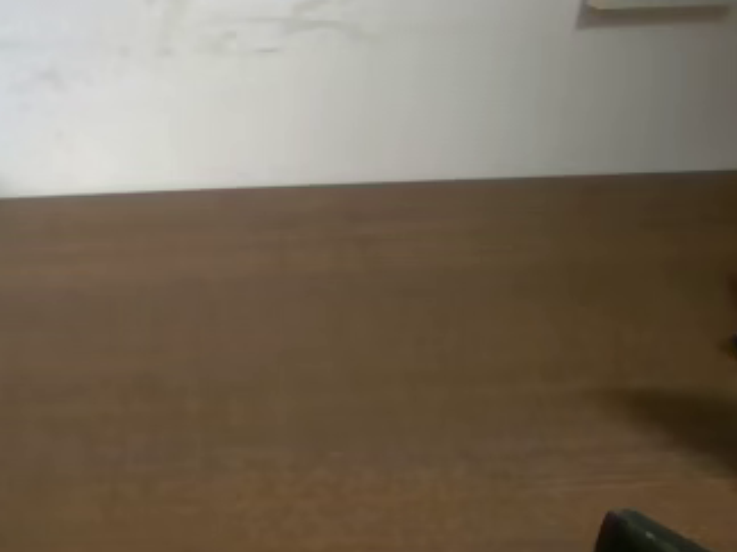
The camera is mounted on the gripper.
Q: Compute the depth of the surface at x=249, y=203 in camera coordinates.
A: Around 0.596 m.
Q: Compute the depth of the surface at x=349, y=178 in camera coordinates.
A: Around 0.641 m.
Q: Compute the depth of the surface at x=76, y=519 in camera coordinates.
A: Around 0.299 m.
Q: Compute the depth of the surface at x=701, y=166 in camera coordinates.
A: Around 0.715 m.
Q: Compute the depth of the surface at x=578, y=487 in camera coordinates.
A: Around 0.352 m.
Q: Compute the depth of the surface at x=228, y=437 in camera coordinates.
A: Around 0.355 m.
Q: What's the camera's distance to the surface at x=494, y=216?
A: About 0.604 m.
